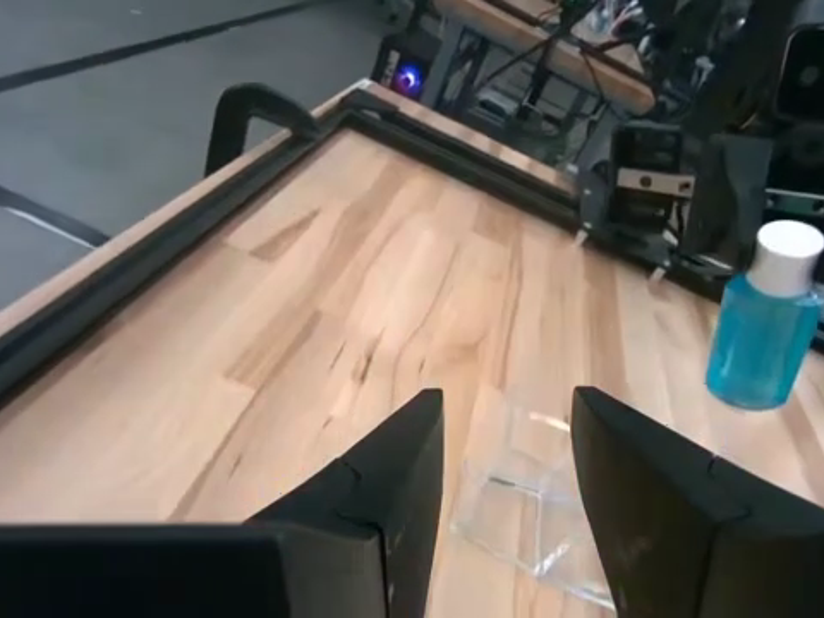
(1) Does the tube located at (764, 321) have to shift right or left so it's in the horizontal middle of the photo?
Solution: left
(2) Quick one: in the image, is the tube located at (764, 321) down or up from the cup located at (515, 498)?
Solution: up
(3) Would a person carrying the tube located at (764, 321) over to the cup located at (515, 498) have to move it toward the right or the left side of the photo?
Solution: left
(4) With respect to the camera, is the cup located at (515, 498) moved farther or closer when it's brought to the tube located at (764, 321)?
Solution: closer
